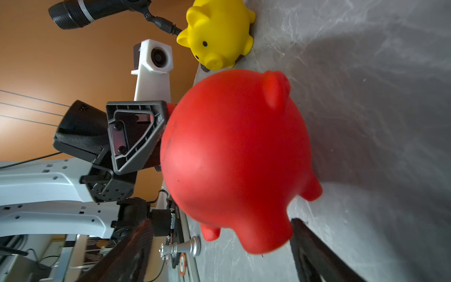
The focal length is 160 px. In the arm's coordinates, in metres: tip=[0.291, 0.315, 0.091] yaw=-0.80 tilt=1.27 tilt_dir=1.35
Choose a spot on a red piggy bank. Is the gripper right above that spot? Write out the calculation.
Red piggy bank: at (235, 156)
Going straight down, the gripper lands at: (221, 228)
Offset right in the picture ≈ 0.037 m
Offset up in the picture ≈ 0.028 m
Picture right, in the arm's axes = (cos(yaw), sin(yaw)) = (cos(-0.80), sin(-0.80)) = (0.697, -0.717)
Picture up, in the arm's axes = (-sin(yaw), cos(yaw)) = (0.717, 0.697)
Move = offset right × picture right + offset up × picture up = 0.037 × (0.697, -0.717) + 0.028 × (0.717, 0.697) = (0.046, -0.007) m
Goal = tip + move = (0.291, 0.315) + (0.046, -0.007) = (0.337, 0.308) m
Distance to move = √(0.046² + (-0.007)²) = 0.047 m
Lined up (within 0.02 m)? 0.047 ≥ 0.02, so no
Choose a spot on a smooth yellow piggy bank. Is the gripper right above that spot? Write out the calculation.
Smooth yellow piggy bank: at (218, 39)
Going straight down, the gripper lands at: (221, 228)
Offset right in the picture ≈ -0.041 m
Offset up in the picture ≈ 0.232 m
Picture right, in the arm's axes = (cos(yaw), sin(yaw)) = (cos(-0.80), sin(-0.80)) = (0.697, -0.717)
Picture up, in the arm's axes = (-sin(yaw), cos(yaw)) = (0.717, 0.697)
Move = offset right × picture right + offset up × picture up = -0.041 × (0.697, -0.717) + 0.232 × (0.717, 0.697) = (0.138, 0.191) m
Goal = tip + move = (0.291, 0.315) + (0.138, 0.191) = (0.429, 0.506) m
Distance to move = √(0.138² + 0.191²) = 0.236 m
Lined up (within 0.02 m)? 0.236 ≥ 0.02, so no
